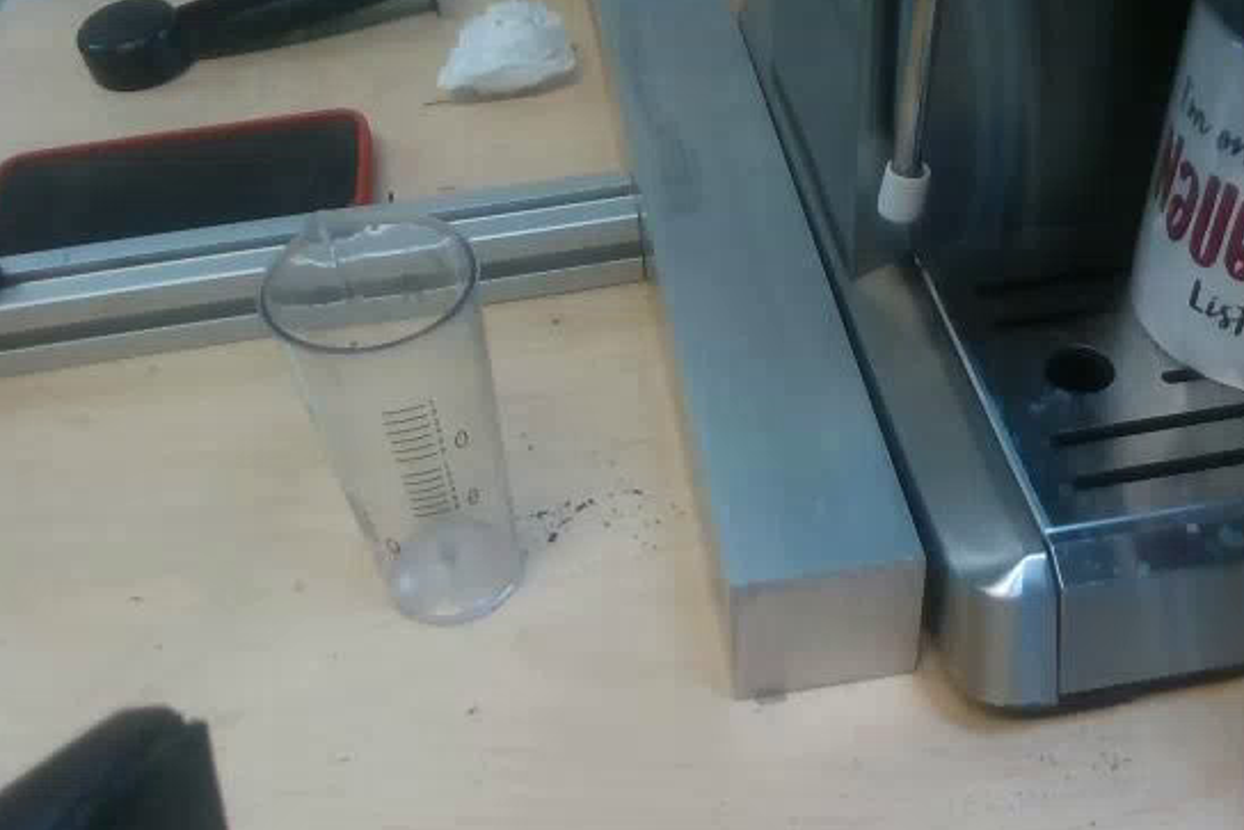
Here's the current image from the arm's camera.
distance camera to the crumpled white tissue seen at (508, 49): 569 millimeters
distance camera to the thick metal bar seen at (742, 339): 407 millimeters
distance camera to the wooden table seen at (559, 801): 357 millimeters
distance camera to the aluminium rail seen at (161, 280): 470 millimeters
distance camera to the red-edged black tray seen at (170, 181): 528 millimeters
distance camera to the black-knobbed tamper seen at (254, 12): 606 millimeters
